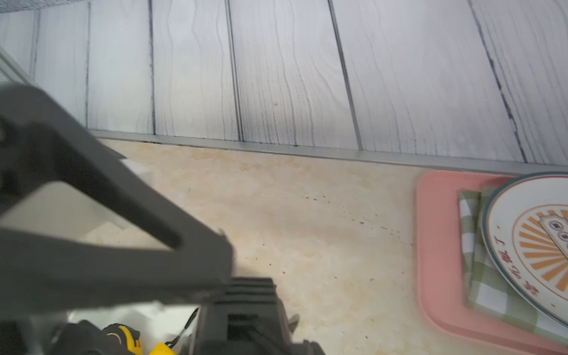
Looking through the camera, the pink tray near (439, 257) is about 35.7 centimetres away.
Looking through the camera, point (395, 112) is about 43.7 centimetres away.
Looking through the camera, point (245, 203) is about 43.7 centimetres away.
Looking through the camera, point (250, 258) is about 37.9 centimetres away.
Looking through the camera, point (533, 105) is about 38.8 centimetres away.
